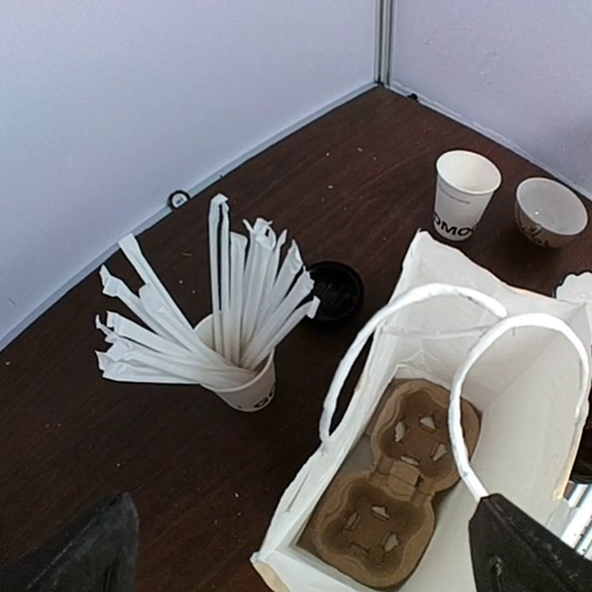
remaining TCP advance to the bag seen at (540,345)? Looks like 17.6 centimeters.
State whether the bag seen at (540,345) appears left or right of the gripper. Should be right.
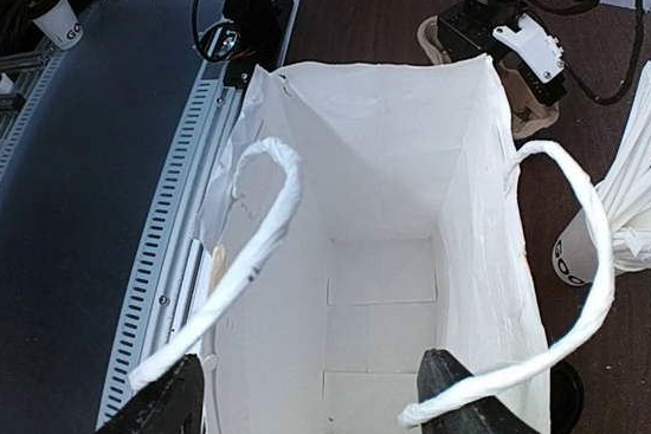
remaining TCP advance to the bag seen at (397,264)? Looks like 25.5 centimeters.
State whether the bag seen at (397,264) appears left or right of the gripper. Should be right.
